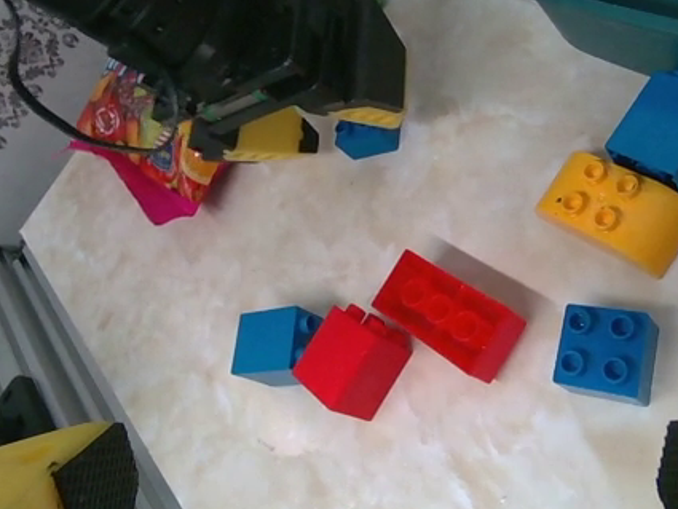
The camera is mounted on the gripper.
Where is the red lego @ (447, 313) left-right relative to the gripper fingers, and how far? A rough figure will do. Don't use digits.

Two centimetres right

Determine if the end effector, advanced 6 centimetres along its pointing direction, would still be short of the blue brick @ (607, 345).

Yes

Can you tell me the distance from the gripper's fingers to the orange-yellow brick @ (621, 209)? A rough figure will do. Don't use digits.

Nineteen centimetres

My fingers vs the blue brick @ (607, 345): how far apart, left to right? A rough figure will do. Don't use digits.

Eight centimetres right

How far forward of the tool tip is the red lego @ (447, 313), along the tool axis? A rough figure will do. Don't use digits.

Sixteen centimetres

